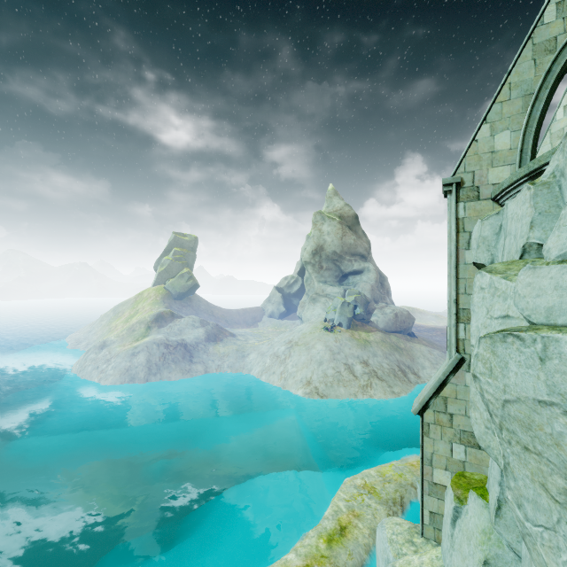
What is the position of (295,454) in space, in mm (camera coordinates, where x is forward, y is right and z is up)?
(27391, 1156, -16563)

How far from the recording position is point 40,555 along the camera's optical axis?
830 inches

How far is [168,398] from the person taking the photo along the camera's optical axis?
1351 inches

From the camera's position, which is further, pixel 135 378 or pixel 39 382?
pixel 39 382

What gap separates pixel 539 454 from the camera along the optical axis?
2.03 metres

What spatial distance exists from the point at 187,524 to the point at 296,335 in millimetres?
25895

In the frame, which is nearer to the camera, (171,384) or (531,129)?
(531,129)

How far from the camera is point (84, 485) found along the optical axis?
26094 millimetres

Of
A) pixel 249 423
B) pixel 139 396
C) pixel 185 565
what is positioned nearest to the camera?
pixel 185 565

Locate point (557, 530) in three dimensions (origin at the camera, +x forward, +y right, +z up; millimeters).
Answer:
(1979, 1914, -1722)

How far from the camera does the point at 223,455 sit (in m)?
27.6

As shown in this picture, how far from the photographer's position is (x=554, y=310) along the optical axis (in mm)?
2055

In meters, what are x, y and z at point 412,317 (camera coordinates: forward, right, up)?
(46.38, 21.09, -5.58)

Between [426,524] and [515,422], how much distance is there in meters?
8.64

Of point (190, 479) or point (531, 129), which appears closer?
point (531, 129)

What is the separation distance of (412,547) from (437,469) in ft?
7.34

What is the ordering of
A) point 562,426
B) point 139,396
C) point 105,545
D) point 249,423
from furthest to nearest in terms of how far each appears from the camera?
point 139,396, point 249,423, point 105,545, point 562,426

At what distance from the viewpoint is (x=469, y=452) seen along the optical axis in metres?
7.59

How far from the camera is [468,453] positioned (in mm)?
7609

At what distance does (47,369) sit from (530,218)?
222 ft

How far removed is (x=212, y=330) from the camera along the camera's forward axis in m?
49.6

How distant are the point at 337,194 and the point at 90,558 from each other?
59.2 m

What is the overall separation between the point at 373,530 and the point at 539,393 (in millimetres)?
17474
